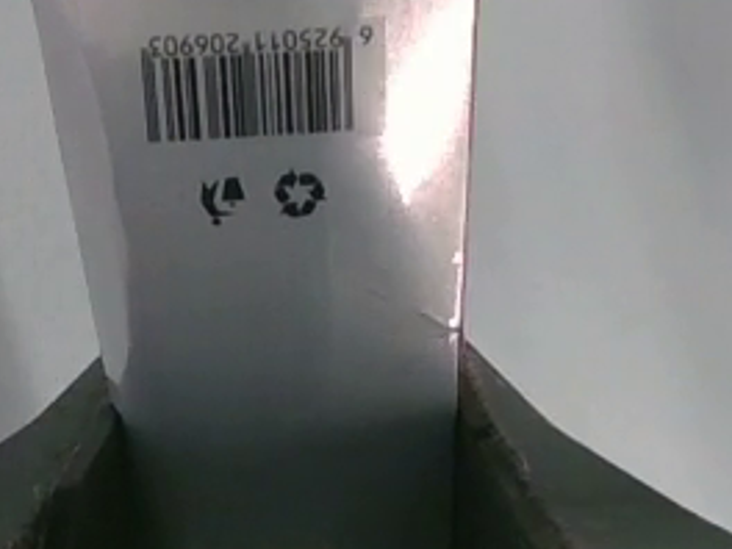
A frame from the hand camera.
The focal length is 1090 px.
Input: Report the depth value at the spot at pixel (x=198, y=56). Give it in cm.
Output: Close to 9 cm.
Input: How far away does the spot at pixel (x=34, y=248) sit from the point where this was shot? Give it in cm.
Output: Maybe 24 cm.
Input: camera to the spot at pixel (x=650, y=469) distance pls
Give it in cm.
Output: Approximately 37 cm.
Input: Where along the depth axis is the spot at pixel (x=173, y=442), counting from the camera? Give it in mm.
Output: The spot at pixel (x=173, y=442) sits about 109 mm away.
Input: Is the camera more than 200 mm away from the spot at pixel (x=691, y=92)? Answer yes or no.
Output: yes
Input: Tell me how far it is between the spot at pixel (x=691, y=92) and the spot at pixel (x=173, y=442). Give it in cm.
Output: Close to 28 cm.
